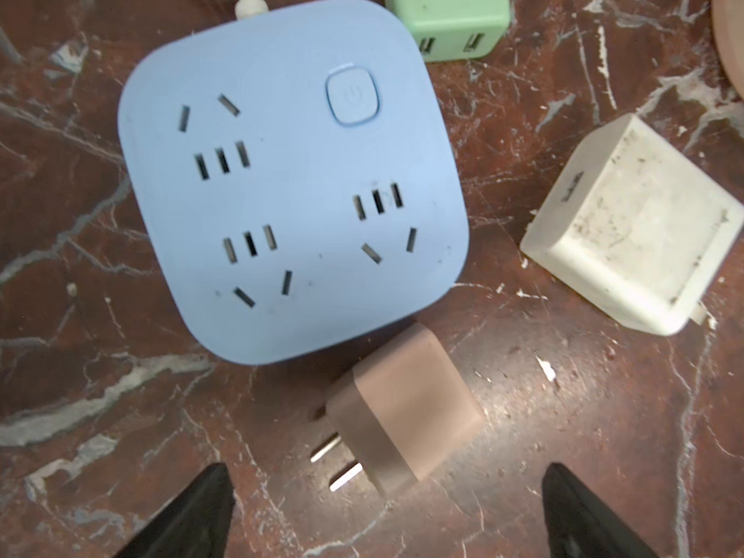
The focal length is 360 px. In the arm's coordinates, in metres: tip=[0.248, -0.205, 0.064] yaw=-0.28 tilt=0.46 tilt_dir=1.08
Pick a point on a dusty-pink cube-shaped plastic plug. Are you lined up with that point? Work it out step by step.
Dusty-pink cube-shaped plastic plug: at (406, 405)
Where the gripper would land: (377, 434)
Error right in the image ≈ 0.011 m
Error up in the image ≈ 0.009 m
Image right, in the arm's axes = (cos(yaw), sin(yaw)) = (cos(-0.28), sin(-0.28)) = (0.961, -0.276)
Image up, in the arm's axes = (-sin(yaw), cos(yaw)) = (0.276, 0.961)
Move = error right · image right + error up · image up = 0.011 · (0.961, -0.276) + 0.009 · (0.276, 0.961) = (0.013, 0.006) m
New position = tip + move = (0.248, -0.205) + (0.013, 0.006) = (0.261, -0.199) m
Distance to move = √(0.013² + 0.006²) = 0.014 m
Lined up (within 0.02 m)? 0.014 < 0.02, so yes
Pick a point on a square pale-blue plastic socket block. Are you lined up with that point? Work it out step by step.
Square pale-blue plastic socket block: at (289, 180)
Where the gripper would land: (377, 434)
Error right in the image ≈ -0.028 m
Error up in the image ≈ 0.079 m
Image right, in the arm's axes = (cos(yaw), sin(yaw)) = (cos(-0.28), sin(-0.28)) = (0.961, -0.276)
Image up, in the arm's axes = (-sin(yaw), cos(yaw)) = (0.276, 0.961)
Move = error right · image right + error up · image up = -0.028 · (0.961, -0.276) + 0.079 · (0.276, 0.961) = (-0.005, 0.084) m
New position = tip + move = (0.248, -0.205) + (-0.005, 0.084) = (0.243, -0.121) m
Distance to move = √((-0.005)² + 0.084²) = 0.084 m
Lined up (within 0.02 m)? 0.084 ≥ 0.02, so no
